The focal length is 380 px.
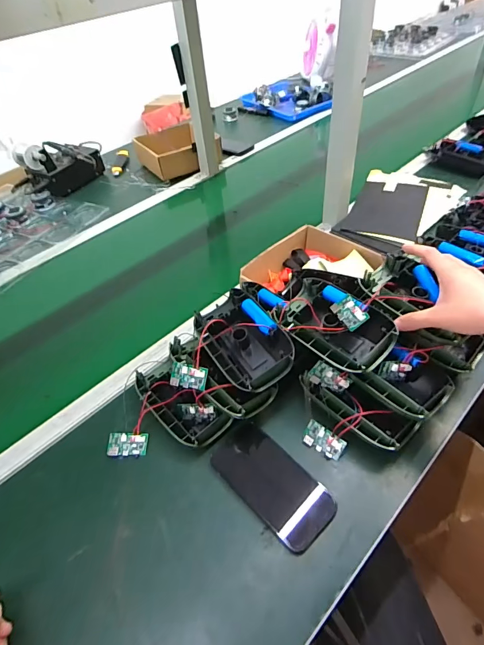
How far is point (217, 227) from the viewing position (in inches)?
47.71

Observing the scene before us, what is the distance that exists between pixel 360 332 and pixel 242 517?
11.12 inches

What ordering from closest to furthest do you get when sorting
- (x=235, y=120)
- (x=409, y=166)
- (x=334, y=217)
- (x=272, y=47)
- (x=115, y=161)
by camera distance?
1. (x=334, y=217)
2. (x=409, y=166)
3. (x=115, y=161)
4. (x=235, y=120)
5. (x=272, y=47)

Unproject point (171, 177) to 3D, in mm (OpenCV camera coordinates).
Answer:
(-199, -412, 1072)

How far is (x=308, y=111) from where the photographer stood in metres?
1.281

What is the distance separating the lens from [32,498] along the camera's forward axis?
19.61 inches

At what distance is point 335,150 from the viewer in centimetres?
75.3

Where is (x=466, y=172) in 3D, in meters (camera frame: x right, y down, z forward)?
(0.563, -0.376, 0.948)

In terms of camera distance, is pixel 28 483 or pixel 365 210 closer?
pixel 28 483

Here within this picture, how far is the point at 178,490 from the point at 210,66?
1694 millimetres

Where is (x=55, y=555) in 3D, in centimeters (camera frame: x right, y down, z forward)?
(-22.2, 27.8, 45.0)

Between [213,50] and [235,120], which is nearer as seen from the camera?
[235,120]

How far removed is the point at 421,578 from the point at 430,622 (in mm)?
516

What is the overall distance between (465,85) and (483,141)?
1.370 m

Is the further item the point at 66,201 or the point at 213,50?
the point at 213,50

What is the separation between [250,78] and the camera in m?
1.627

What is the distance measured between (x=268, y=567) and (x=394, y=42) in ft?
7.334

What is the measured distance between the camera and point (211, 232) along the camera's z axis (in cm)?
121.1

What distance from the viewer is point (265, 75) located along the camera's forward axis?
1.622 meters

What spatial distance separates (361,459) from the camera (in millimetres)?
498

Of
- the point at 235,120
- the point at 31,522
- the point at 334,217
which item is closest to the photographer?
the point at 31,522

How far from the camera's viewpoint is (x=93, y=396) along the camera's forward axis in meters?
0.592

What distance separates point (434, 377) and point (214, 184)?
33.51 inches
